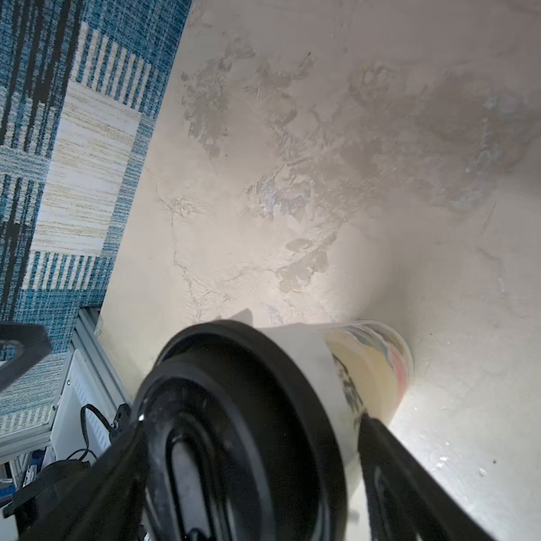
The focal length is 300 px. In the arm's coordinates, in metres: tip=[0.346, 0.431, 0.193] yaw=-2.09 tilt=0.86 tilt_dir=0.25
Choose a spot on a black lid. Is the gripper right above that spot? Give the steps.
Black lid: pixel (245, 476)
Going straight down, the gripper lands at: (255, 441)
Gap right in the picture ≈ 0.004 m
Gap up in the picture ≈ -0.006 m
Picture right, in the arm's axes = (cos(yaw), sin(yaw)) = (cos(-2.09), sin(-2.09)) = (-0.496, -0.868)
Picture up, in the arm's axes = (-sin(yaw), cos(yaw)) = (0.868, -0.496)
Move = gap right * picture right + gap up * picture up = 0.004 * (-0.496, -0.868) + (-0.006) * (0.868, -0.496) = (-0.007, 0.000) m
Goal = tip + move = (0.346, 0.431) + (-0.007, 0.000) = (0.339, 0.431) m
Length of the move = sqrt((-0.007)^2 + 0.000^2) = 0.007 m
Lined up (within 0.02 m)? 0.007 < 0.02, so yes
